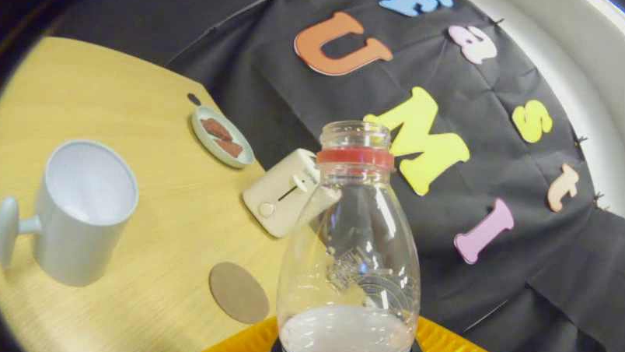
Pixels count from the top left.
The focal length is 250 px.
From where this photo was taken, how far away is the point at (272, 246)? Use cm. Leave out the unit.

45.4

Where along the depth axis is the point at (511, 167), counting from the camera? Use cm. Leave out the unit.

80.6

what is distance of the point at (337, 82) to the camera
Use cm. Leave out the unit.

82.0

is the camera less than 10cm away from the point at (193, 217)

no

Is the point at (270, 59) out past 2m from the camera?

no

